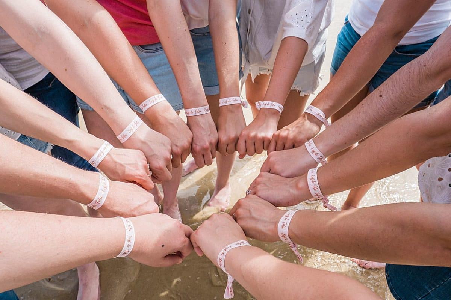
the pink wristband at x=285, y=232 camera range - 89.9 centimetres
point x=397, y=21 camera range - 94.7 centimetres
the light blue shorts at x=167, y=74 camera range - 108.7 centimetres
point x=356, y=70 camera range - 100.0 centimetres
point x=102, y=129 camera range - 110.1 centimetres
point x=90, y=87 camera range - 93.2 centimetres
